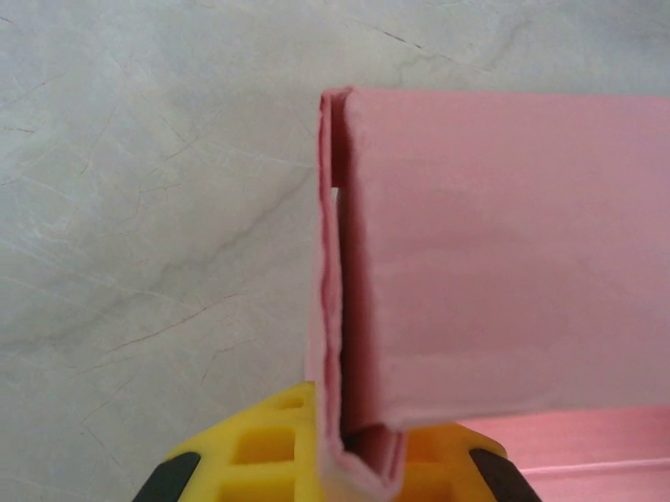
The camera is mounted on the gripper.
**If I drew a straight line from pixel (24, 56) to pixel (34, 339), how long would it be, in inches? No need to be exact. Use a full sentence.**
Going straight from pixel (24, 56) to pixel (34, 339) covers 4 in.

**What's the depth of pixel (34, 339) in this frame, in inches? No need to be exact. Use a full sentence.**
The camera's distance to pixel (34, 339) comes out to 5 in.

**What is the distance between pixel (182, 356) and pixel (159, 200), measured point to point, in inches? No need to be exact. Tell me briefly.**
Straight-line distance, pixel (182, 356) to pixel (159, 200): 2 in.

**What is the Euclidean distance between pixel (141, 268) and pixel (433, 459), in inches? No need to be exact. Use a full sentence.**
Pixel (433, 459) lies at a distance from pixel (141, 268) of about 4 in.

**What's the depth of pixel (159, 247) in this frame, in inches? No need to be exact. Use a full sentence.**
The distance between the lens and pixel (159, 247) is 5 in.

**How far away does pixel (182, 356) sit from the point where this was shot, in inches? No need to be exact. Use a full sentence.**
Pixel (182, 356) has a depth from the camera of 5 in.

